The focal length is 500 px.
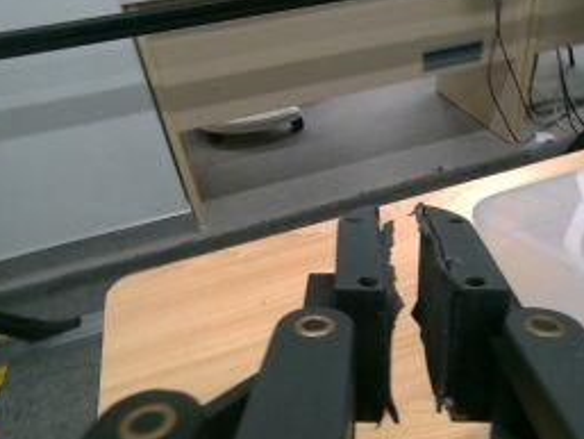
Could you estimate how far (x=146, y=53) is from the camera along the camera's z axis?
1.308 m

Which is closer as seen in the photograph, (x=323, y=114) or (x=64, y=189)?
(x=64, y=189)

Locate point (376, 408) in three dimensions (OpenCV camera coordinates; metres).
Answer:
(0.014, 0.032, 0.082)

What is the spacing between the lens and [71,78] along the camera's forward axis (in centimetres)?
128.5

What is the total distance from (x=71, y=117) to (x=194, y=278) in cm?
101.2

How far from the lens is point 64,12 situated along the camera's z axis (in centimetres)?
118.4

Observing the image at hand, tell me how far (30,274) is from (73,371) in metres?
0.461

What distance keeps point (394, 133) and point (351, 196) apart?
0.456 metres

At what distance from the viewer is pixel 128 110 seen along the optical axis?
1362mm

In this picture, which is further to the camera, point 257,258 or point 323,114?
point 323,114

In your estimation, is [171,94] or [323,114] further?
[323,114]

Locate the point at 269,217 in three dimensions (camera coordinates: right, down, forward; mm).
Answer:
(-67, -7, 1606)

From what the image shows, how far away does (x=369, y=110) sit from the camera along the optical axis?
2142 mm

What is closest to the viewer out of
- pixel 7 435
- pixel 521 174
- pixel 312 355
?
pixel 312 355

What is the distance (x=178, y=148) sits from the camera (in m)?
1.467

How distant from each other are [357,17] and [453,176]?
613 mm

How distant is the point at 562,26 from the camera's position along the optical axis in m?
1.568

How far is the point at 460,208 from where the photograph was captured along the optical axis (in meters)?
0.523

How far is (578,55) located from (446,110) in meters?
0.665

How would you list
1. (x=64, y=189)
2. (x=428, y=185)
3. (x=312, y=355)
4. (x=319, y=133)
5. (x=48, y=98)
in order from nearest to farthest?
(x=312, y=355)
(x=48, y=98)
(x=64, y=189)
(x=428, y=185)
(x=319, y=133)

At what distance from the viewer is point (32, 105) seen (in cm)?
129.8

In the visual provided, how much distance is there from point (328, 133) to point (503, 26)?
77.1 cm

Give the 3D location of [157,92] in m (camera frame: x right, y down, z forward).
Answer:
(-0.353, -0.340, 1.367)
